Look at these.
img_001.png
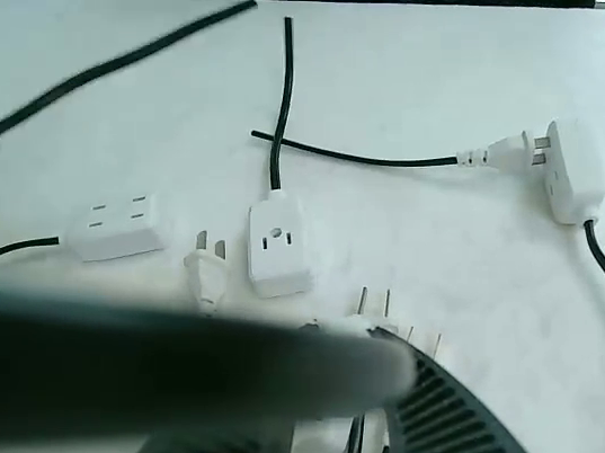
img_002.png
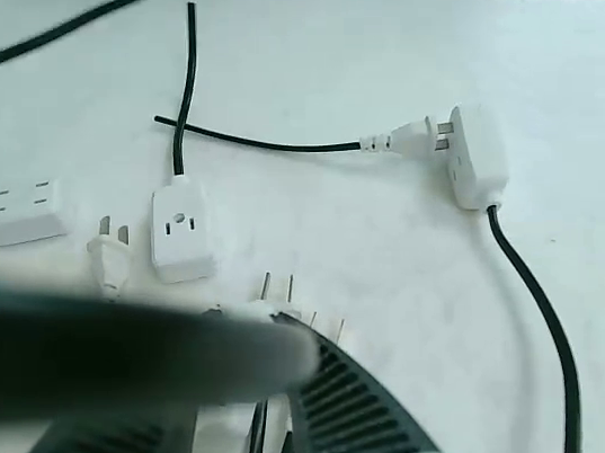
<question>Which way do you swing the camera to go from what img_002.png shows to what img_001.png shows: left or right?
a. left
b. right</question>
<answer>a</answer>
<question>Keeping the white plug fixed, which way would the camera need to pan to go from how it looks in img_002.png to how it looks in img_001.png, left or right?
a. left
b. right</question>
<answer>a</answer>
